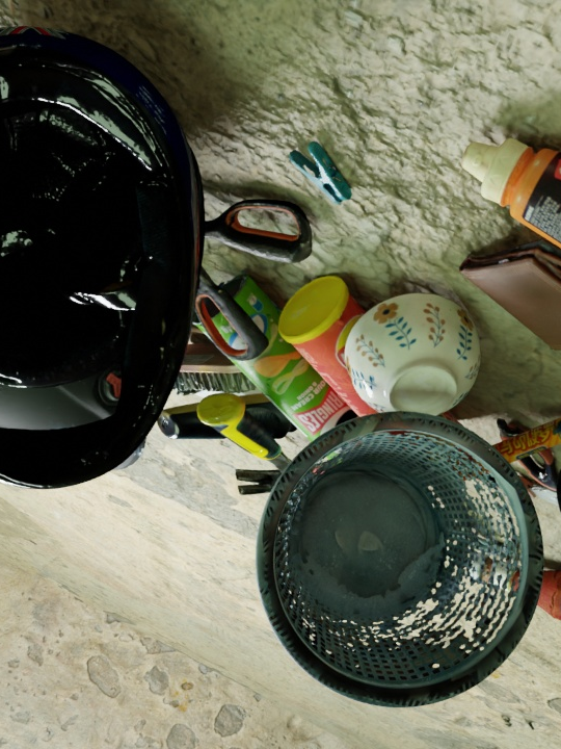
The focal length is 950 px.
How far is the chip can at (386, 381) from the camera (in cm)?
87.1
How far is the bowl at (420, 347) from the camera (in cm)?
78.1
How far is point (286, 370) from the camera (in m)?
0.885
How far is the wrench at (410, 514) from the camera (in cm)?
106.8
